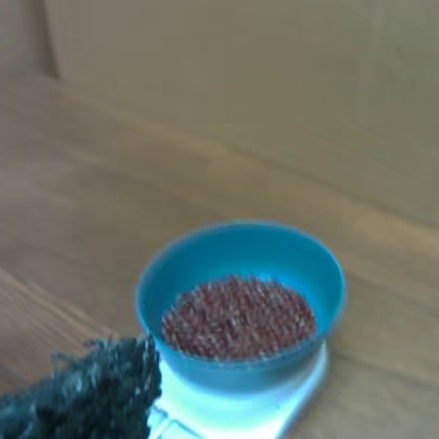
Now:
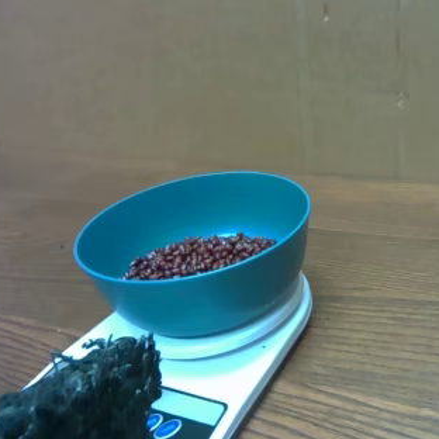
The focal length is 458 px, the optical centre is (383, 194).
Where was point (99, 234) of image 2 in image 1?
[156, 273]
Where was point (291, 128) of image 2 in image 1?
[340, 151]
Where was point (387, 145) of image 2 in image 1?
[426, 192]
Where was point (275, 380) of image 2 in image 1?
[283, 438]
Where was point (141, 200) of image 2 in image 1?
[196, 239]
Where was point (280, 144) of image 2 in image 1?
[326, 161]
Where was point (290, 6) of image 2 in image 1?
[366, 42]
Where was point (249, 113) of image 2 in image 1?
[304, 125]
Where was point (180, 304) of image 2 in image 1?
[218, 379]
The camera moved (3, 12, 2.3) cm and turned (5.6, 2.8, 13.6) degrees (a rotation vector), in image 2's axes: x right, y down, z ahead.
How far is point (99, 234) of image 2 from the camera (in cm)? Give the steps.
Match in image 1: (156, 273)
Lens distortion: small
With the camera's turn undone = (156, 273) rotated by (-5.6, -2.8, -13.6) degrees = (153, 380)
Shift in y = 380 - 234 = 146 px
Pixels from centre = 380 - 194 = 186 px
Depth = (focal length * move down - pixels from centre * move ahead) / shift = (458 * 12 - 186 * 2.3) / 146 = (5496 - 427.8) / 146 = 5068.2 / 146 = 34.7 cm
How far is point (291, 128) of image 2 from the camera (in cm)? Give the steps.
Match in image 1: (340, 151)
Lens distortion: small
With the camera's turn undone = (340, 151) rotated by (-5.6, -2.8, -13.6) degrees = (314, 209)
Shift in y = 209 - 128 = 81 px
Pixels from centre = 209 - 194 = 15 px
Depth = (focal length * move down - pixels from centre * move ahead) / shift = (458 * 12 - 15 * 2.3) / 81 = (5496 - 34.5) / 81 = 5461.5 / 81 = 67.4 cm
